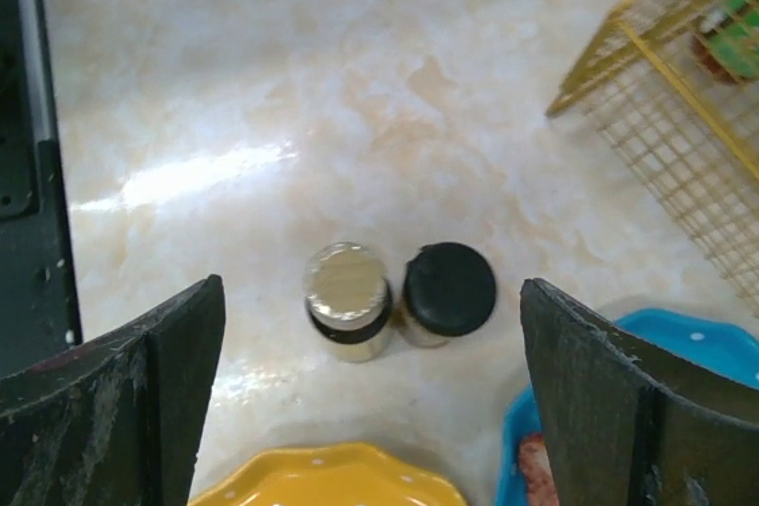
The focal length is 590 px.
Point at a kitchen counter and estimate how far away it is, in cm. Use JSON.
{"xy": [262, 61], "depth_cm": 39.2}
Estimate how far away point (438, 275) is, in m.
0.25
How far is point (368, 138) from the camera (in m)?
0.38
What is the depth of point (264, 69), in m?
0.39
